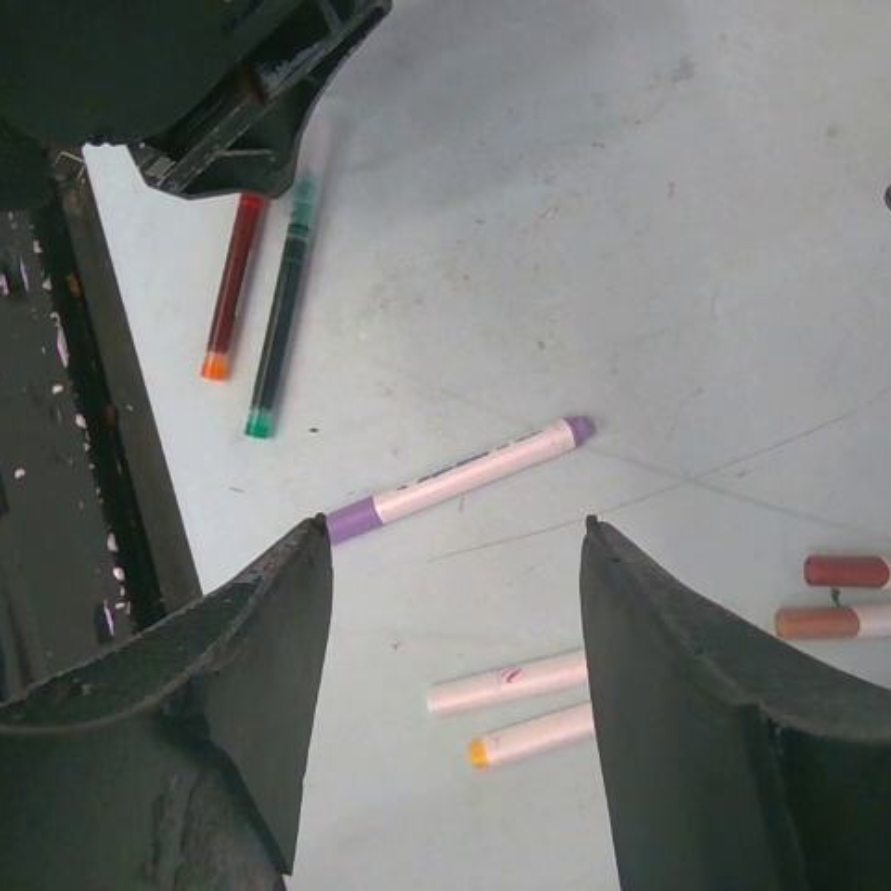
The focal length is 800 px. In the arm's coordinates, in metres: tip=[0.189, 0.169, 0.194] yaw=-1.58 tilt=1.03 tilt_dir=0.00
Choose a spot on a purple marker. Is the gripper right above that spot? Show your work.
Purple marker: at (476, 472)
Going straight down, the gripper lands at: (463, 545)
Offset right in the picture ≈ 0.006 m
Offset up in the picture ≈ 0.029 m
Picture right, in the arm's axes = (cos(yaw), sin(yaw)) = (cos(-1.58), sin(-1.58)) = (-0.009, -1.000)
Picture up, in the arm's axes = (-sin(yaw), cos(yaw)) = (1.000, -0.009)
Move = offset right · picture right + offset up · picture up = 0.006 · (-0.009, -1.000) + 0.029 · (1.000, -0.009) = (0.029, -0.006) m
New position = tip + move = (0.189, 0.169) + (0.029, -0.006) = (0.218, 0.163) m
Distance to move = √(0.029² + (-0.006)²) = 0.030 m
Lined up (within 0.02 m)? 0.030 ≥ 0.02, so no
